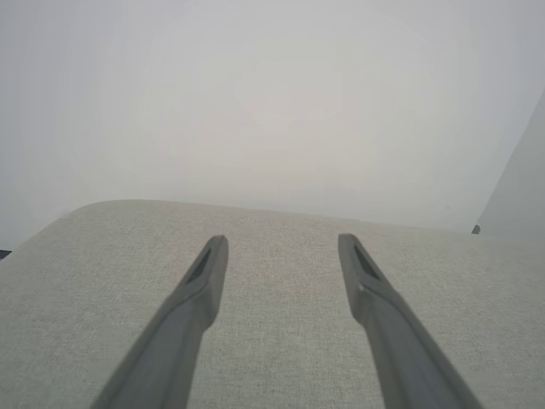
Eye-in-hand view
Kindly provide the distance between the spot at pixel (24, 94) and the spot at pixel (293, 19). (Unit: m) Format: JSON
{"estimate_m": 0.603}
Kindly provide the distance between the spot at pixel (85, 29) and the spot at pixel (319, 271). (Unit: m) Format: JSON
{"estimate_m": 0.635}
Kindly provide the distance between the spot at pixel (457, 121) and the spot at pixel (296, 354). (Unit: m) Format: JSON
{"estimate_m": 0.613}
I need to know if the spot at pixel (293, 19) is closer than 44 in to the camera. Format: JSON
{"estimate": true}
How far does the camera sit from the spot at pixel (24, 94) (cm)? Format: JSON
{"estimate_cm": 61.6}
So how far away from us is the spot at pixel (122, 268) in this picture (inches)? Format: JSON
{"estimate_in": 12.5}
